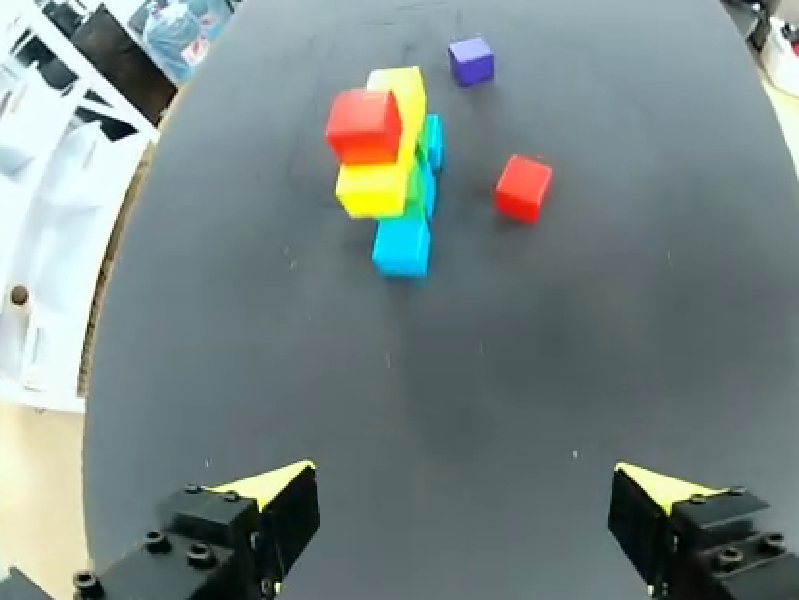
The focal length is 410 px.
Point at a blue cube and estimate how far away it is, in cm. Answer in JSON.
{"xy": [402, 240], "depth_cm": 25.2}
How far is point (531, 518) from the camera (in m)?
0.23
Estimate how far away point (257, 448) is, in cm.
26.0
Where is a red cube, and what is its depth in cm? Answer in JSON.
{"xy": [523, 186], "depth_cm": 25.5}
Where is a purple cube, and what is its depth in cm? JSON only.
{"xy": [471, 56], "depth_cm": 28.6}
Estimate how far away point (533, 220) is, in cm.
27.3
